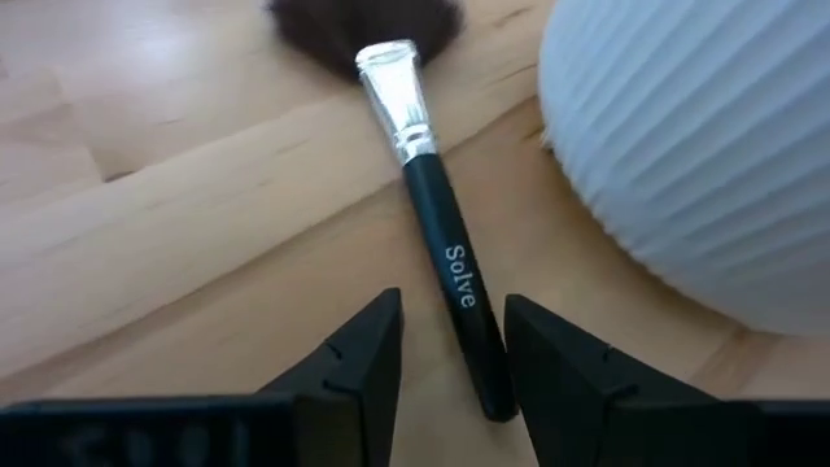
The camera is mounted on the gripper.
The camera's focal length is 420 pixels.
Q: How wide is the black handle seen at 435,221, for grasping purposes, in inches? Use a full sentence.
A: The black handle seen at 435,221 has a width of 0.4 inches.
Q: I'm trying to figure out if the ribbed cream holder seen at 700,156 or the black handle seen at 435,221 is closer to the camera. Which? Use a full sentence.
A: Depth-wise, of the ribbed cream holder seen at 700,156 and the black handle seen at 435,221, the nearer is the ribbed cream holder.
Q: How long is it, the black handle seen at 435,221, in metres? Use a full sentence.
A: In real life, the black handle seen at 435,221 is about 0.073 metres long.
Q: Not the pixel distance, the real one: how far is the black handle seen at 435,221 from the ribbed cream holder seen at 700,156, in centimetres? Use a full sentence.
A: The actual distance between the black handle seen at 435,221 and the ribbed cream holder seen at 700,156 is close to 6.1 centimetres.
